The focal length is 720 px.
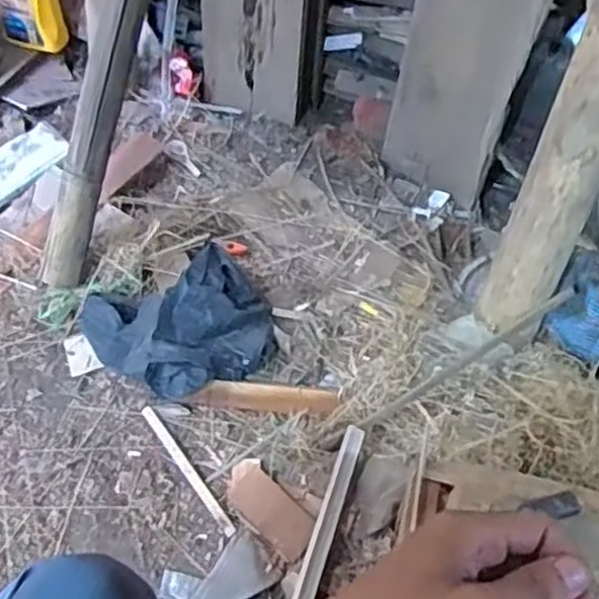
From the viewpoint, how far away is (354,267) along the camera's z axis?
107.6 centimetres

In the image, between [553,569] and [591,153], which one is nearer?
[553,569]

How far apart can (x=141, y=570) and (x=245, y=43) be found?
829 mm

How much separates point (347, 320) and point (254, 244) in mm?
191

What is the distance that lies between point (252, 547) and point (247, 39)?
79.6 centimetres

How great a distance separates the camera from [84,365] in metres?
0.97

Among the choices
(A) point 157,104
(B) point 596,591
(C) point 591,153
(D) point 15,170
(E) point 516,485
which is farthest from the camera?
(A) point 157,104

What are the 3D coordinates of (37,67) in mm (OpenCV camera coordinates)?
(-483, -428, 1316)

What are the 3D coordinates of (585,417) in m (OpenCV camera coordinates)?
(0.296, 0.123, 0.772)

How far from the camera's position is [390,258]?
3.517 feet

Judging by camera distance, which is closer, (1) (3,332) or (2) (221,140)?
(1) (3,332)

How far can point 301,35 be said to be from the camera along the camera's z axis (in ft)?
3.83

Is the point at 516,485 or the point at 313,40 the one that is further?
the point at 313,40

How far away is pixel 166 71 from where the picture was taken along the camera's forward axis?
4.222 feet

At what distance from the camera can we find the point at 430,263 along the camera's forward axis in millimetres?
1091

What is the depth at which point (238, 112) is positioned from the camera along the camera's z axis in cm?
126.8

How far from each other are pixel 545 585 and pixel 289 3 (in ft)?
3.35

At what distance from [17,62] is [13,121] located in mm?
129

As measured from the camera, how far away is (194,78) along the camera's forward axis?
1.26 meters

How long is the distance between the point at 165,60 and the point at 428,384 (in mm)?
774

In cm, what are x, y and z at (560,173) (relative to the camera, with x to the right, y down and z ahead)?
(28.7, -13.8, 83.3)

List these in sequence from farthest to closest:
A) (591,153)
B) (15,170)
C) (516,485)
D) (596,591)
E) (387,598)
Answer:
(15,170)
(591,153)
(516,485)
(596,591)
(387,598)

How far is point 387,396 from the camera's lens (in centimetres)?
91.0
